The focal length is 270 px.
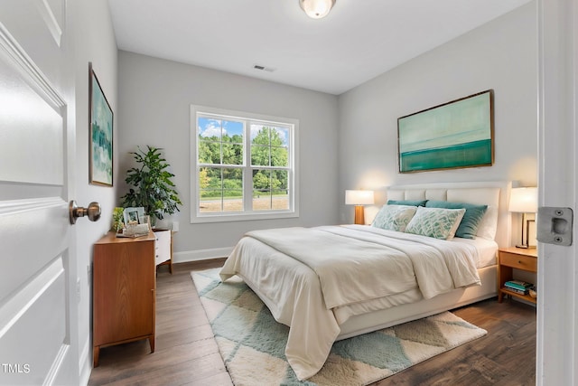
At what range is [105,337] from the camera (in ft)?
5.60

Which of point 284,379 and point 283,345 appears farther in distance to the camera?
point 283,345

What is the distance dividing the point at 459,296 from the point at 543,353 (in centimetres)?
231

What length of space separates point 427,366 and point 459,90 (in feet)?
10.0

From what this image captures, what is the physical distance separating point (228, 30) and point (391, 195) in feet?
10.1

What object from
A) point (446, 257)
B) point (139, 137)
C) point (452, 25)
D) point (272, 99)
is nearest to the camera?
point (446, 257)

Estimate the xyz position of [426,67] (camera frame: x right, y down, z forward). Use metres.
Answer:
(1.86, -1.70, 3.59)

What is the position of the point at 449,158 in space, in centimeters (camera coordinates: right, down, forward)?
(201, -43, 332)

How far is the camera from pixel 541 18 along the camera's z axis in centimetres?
47

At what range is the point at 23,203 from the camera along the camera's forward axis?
46 cm

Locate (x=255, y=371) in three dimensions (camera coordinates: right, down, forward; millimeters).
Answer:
(-206, 1081, 1613)

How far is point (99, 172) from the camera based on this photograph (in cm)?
211

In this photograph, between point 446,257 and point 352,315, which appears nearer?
point 352,315

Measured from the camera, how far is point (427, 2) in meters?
2.63

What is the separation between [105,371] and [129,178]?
2.31m

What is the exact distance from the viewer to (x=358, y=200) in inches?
166

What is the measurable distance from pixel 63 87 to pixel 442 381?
2183 mm

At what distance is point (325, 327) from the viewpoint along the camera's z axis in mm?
1666

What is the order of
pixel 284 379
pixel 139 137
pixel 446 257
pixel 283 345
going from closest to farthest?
pixel 284 379, pixel 283 345, pixel 446 257, pixel 139 137

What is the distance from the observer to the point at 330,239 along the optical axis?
260 cm

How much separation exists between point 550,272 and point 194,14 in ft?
11.3

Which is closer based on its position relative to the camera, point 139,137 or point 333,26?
point 333,26

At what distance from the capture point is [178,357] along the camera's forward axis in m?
1.76
